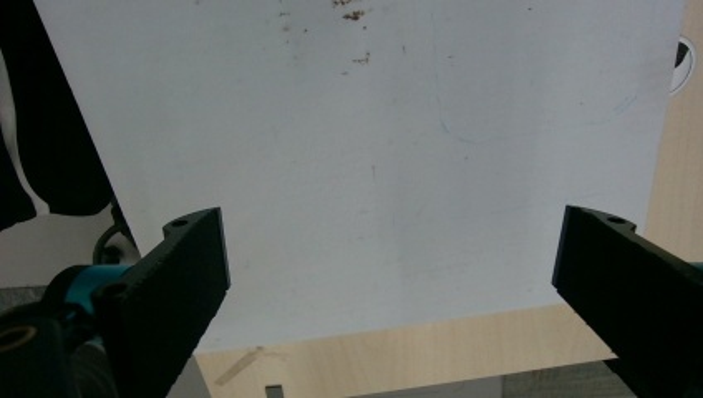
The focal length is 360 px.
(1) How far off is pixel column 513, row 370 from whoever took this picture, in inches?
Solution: It's about 18.3 in away.
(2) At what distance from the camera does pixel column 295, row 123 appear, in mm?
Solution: It's about 310 mm away.
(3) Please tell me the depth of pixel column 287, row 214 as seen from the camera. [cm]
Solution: It's 34.1 cm away.
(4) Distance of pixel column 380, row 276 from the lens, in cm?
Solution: The camera is 37.1 cm from pixel column 380, row 276.
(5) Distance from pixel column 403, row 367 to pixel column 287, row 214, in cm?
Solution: It's about 26.1 cm.
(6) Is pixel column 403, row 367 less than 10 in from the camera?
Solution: no
